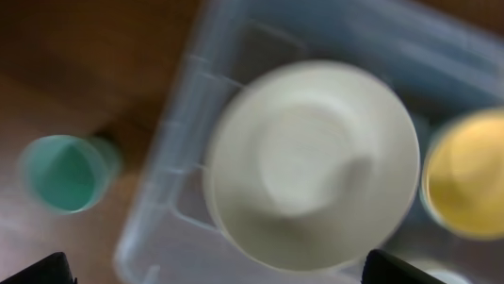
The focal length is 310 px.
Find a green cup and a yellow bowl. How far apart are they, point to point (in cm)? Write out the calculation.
Green cup: at (52, 161), depth ≈ 31.1 cm
Yellow bowl: at (470, 188), depth ≈ 33.1 cm
Offset across the image ≈ 44.6 cm
Depth offset = 33.1 − 31.1 = 2.0 cm
Straight-line distance = √(offset across the image² + depth offset²) = √(44.6² + 2.0²) = 44.6 cm
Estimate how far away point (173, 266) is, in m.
0.393
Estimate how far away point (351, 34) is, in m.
0.335
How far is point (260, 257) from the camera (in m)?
0.306
